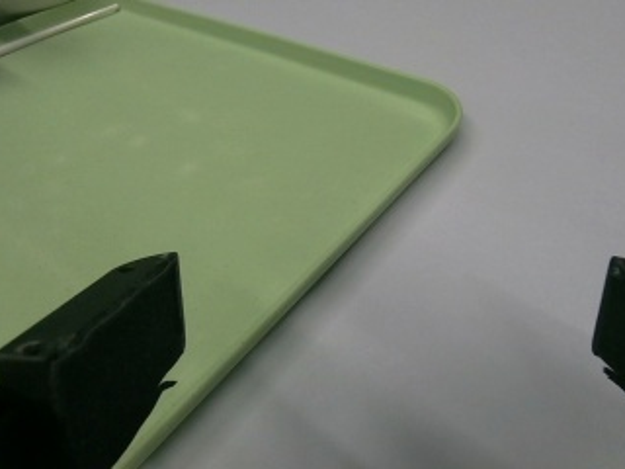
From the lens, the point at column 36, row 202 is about 8.8 inches away.
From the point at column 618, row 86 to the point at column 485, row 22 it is 4.4 inches.
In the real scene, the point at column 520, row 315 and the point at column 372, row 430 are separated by 2.7 inches, point to point.
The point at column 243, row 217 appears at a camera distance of 7.8 inches.
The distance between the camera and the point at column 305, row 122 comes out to 9.5 inches.
